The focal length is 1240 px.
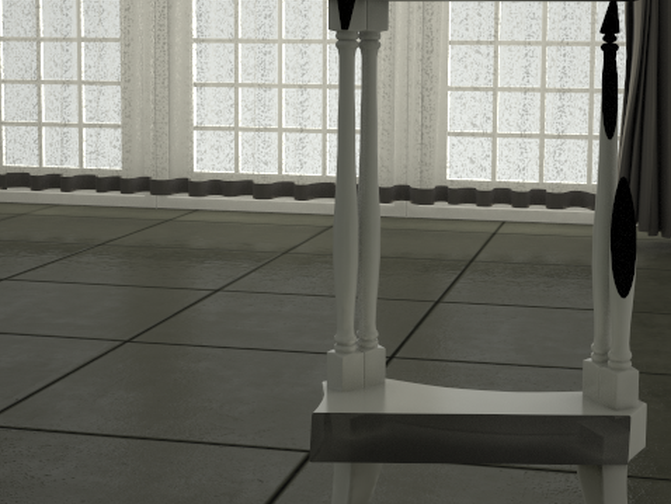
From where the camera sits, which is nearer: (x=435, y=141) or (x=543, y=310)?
(x=543, y=310)

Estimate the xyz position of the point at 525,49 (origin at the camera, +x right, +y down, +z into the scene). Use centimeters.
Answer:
(64, -68, 411)

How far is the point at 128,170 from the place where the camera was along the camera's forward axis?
179 inches

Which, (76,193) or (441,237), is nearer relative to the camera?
(441,237)

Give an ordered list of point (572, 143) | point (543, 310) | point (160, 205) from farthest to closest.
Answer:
point (160, 205)
point (572, 143)
point (543, 310)

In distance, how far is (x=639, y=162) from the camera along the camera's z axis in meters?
3.87

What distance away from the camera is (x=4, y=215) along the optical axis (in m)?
4.69

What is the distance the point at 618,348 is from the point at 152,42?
324 centimetres

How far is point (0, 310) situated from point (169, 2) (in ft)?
5.66

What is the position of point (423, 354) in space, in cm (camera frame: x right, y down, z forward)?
(18, 21, 261)

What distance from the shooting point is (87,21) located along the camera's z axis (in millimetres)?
4575

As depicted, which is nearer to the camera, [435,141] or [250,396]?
[250,396]

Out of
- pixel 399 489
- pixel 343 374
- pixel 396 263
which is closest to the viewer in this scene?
pixel 343 374

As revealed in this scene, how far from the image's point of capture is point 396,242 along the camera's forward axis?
4085 millimetres

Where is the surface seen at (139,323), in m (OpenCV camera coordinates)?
(-0.45, 0.16, 2.90)

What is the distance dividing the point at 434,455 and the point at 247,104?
3103 mm

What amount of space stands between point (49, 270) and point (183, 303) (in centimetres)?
63

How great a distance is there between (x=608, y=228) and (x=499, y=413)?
0.85 feet

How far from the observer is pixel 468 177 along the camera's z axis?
4295 mm

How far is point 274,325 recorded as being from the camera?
9.45 feet

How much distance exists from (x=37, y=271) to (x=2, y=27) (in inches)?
57.2

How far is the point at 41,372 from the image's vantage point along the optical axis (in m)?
2.47

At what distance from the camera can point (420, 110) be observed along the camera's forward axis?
166 inches
